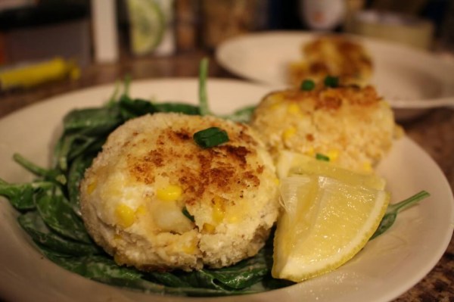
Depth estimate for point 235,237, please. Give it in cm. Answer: 25.4 cm
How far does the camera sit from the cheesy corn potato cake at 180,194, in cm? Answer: 25.2 cm
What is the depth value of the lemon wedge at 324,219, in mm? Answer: 251 mm
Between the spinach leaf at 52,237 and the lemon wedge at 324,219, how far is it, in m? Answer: 0.110 m
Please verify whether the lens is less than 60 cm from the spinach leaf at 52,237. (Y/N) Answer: Y
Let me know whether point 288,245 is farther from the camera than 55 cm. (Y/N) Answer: N
